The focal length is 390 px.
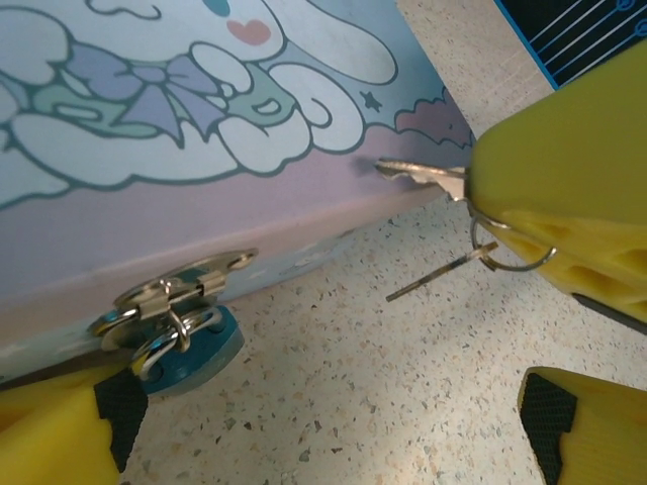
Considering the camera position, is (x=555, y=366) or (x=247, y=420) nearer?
(x=247, y=420)

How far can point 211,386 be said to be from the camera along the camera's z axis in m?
0.12

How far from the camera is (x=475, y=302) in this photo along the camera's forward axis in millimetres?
202

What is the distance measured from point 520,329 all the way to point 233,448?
0.552 feet

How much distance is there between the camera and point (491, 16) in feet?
1.48

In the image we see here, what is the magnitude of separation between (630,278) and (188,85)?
7.8 centimetres

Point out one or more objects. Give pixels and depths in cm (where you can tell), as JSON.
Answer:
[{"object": "padlock", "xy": [187, 344]}, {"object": "key", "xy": [420, 174], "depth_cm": 7.2}]

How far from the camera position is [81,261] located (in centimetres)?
4.7

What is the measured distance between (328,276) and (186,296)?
0.09m

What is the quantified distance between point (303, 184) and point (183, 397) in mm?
78

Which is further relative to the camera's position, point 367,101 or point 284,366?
point 284,366

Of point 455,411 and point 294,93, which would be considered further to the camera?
point 455,411

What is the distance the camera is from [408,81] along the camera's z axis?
0.10 m

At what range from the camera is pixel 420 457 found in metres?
0.14

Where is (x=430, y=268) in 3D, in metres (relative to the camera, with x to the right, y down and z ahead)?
(0.052, 0.013, 0.193)

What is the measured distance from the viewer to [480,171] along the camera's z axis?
0.230ft

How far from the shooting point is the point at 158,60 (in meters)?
0.06

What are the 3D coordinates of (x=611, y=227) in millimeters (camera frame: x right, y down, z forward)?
(39, -2, 53)
